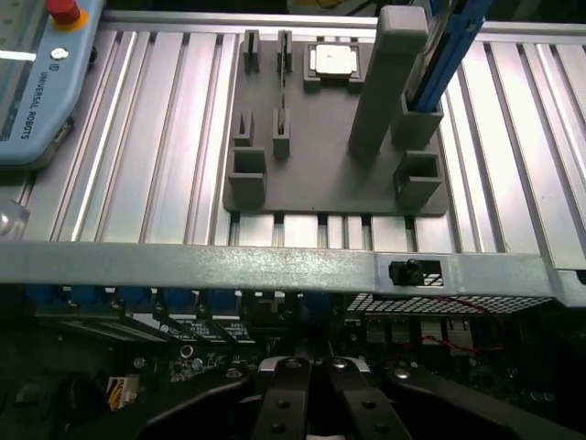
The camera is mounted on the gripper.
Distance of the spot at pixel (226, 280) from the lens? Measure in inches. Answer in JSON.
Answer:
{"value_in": 5}
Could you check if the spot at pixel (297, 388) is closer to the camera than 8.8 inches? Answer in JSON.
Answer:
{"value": true}
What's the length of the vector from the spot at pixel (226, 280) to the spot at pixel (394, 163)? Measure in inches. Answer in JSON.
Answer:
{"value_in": 10}
